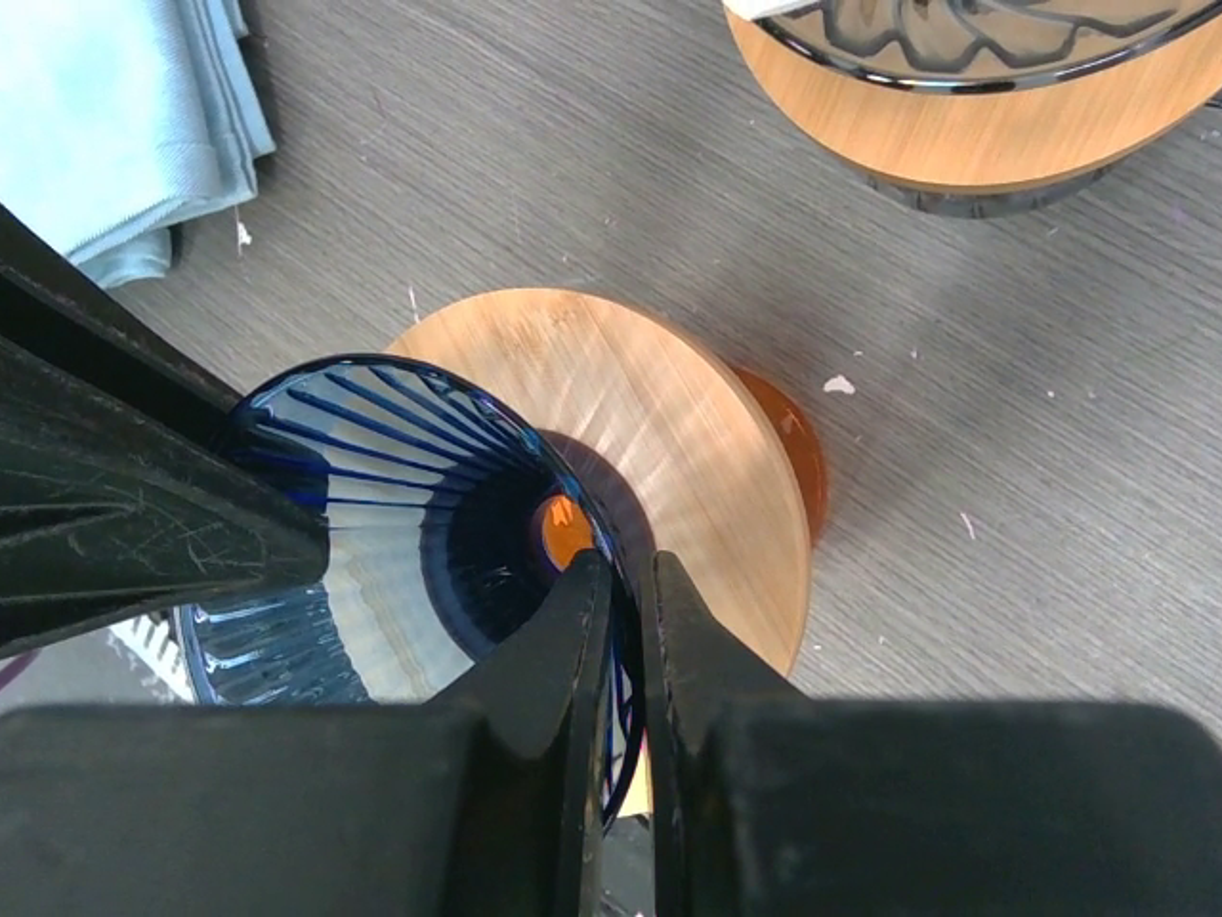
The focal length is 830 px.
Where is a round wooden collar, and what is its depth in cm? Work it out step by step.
Location: (602, 377)
Endpoints: (481, 295), (808, 565)
Apparent size = √((808 - 481)² + (565 - 295)²) = 424 px
Actual size ≈ 8.9 cm
Depth = focal length × actual size / apparent size = 830 × 8.9 / 424 = 17.4 cm
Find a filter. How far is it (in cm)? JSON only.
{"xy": [457, 511], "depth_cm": 18.3}
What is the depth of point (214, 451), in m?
0.15
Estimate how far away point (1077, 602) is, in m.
0.27
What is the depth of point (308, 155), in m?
0.36
